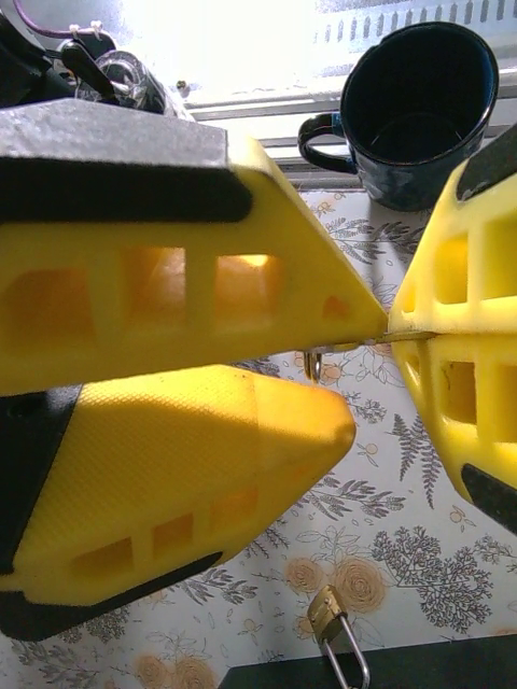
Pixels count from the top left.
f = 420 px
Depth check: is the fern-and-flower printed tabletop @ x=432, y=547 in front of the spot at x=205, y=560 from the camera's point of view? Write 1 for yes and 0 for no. 0
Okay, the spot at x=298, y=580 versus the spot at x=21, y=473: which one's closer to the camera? The spot at x=21, y=473 is nearer.
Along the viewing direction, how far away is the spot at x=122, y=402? About 84 millimetres.
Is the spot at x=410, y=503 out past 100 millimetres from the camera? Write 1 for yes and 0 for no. 1
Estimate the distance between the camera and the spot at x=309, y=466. Roughly 80 millimetres from the viewpoint.
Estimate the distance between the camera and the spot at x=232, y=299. Estimated at 63 millimetres.
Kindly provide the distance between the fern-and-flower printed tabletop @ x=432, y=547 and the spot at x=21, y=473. It's about 313 millimetres.
